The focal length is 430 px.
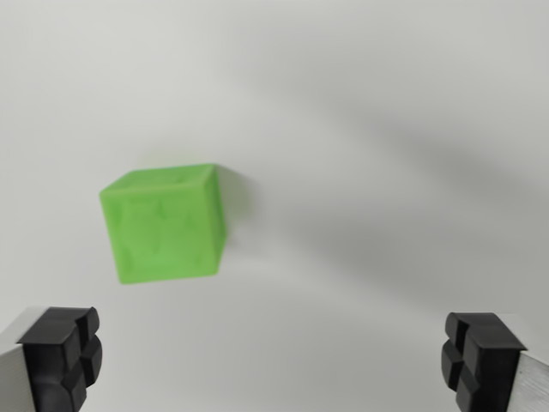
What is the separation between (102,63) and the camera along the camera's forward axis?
257mm

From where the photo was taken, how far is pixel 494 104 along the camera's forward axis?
10.35 inches

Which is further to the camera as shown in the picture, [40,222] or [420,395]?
[420,395]

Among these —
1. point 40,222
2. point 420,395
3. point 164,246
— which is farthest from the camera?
point 420,395

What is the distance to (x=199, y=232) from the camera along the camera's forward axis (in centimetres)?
22.9

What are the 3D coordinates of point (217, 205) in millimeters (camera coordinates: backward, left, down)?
(-261, 38, -1)

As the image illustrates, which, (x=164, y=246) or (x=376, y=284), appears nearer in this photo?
(x=164, y=246)

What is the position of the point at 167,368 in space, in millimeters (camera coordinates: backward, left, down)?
(-311, 81, 115)

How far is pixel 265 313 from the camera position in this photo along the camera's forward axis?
0.299 meters

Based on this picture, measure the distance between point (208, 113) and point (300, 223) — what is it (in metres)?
0.090

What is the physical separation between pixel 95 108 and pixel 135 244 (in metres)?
0.093

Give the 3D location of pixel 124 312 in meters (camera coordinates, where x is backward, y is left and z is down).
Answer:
(-0.299, 0.107, 0.072)

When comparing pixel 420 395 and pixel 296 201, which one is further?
pixel 420 395

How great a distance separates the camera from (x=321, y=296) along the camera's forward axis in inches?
11.62

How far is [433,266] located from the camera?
29.0 centimetres

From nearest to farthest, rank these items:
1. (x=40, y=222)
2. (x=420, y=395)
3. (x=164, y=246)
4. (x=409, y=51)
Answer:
1. (x=164, y=246)
2. (x=409, y=51)
3. (x=40, y=222)
4. (x=420, y=395)

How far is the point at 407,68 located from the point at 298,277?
0.485ft

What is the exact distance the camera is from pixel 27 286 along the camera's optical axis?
0.294 m

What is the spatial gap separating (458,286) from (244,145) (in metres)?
0.170

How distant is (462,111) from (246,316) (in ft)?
0.629

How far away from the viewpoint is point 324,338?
0.304 meters

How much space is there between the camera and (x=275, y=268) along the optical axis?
0.290 meters

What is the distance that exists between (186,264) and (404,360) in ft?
0.573
